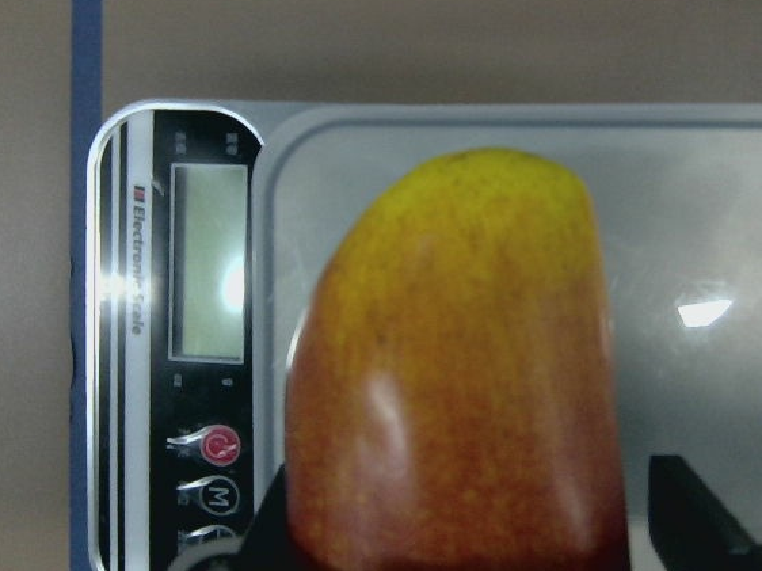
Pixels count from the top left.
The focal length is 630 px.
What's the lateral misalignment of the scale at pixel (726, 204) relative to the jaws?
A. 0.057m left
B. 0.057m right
B. 0.057m right
